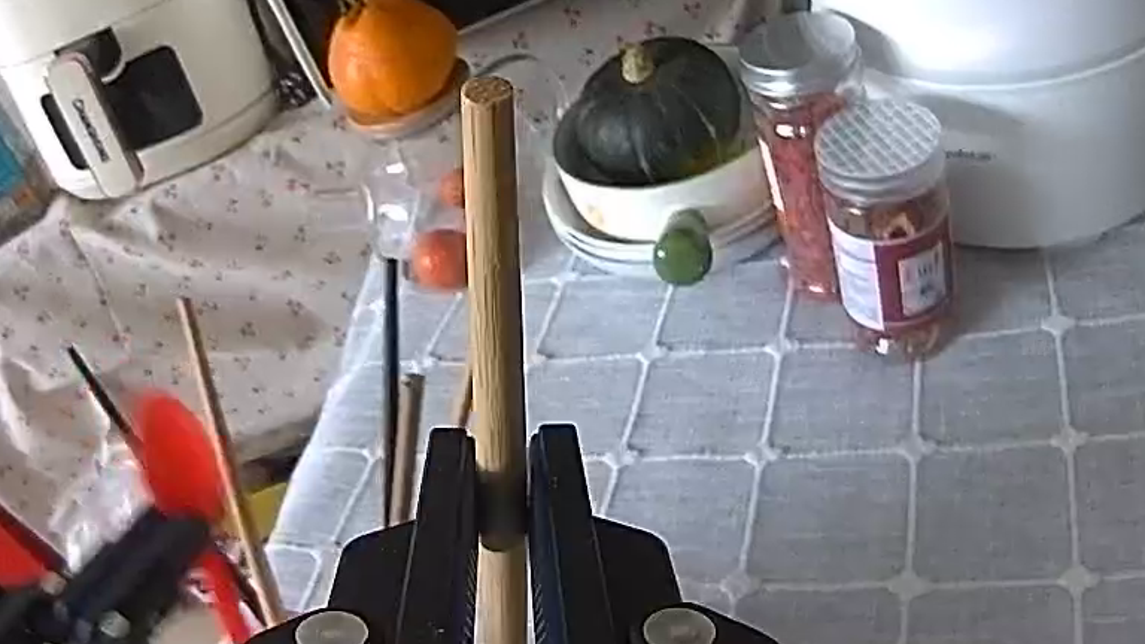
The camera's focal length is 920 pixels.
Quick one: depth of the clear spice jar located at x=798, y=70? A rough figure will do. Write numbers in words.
four hundred one millimetres

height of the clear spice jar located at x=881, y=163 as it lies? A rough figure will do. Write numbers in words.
one hundred sixteen millimetres

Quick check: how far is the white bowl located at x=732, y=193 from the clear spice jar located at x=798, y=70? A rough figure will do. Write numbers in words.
ninety-five millimetres

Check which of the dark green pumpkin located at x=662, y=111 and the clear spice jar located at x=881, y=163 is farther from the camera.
the dark green pumpkin

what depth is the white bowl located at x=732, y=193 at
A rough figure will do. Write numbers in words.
four hundred seventy-nine millimetres

